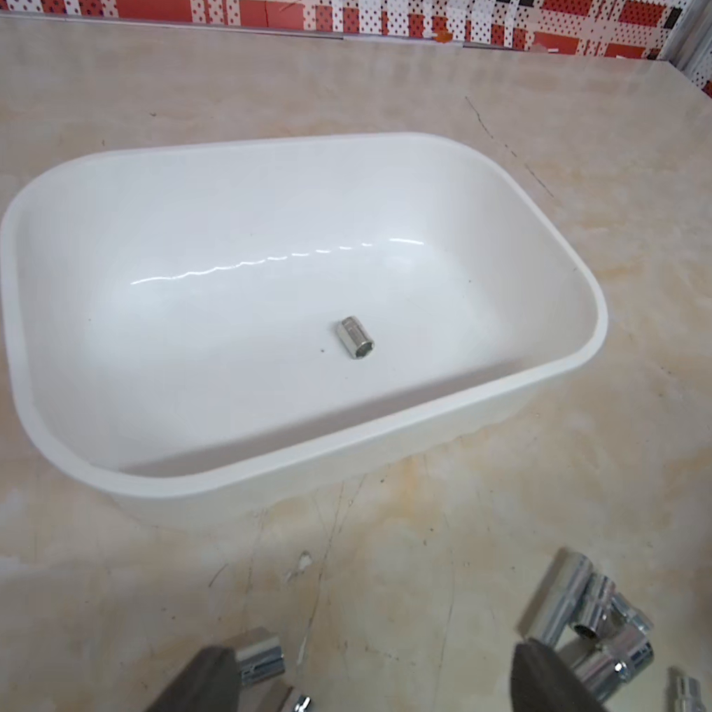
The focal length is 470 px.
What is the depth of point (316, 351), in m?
0.26
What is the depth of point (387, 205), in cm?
29.3
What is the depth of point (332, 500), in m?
0.22
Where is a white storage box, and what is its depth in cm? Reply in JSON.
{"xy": [12, 279], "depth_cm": 16.6}
